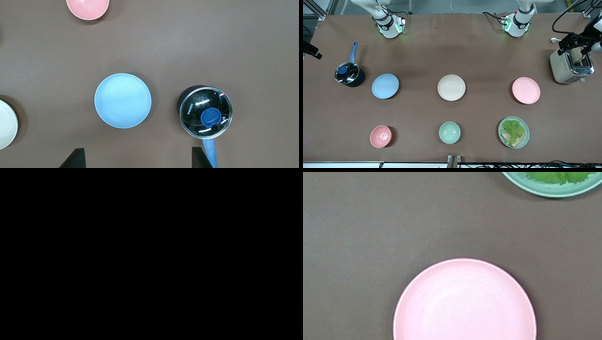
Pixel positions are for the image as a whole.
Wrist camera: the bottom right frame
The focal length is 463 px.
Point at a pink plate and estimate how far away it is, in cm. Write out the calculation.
Location: (464, 329)
Opposite edges: (393, 330), (537, 330)
Apparent span = 537 - 393 = 144 px
Real span: about 20.2 cm
Depth = focal length * real span / apparent span = 463 * 20.2 / 144 = 64.9 cm
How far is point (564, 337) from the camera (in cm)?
66.5
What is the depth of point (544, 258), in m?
0.654
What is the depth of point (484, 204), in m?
0.647
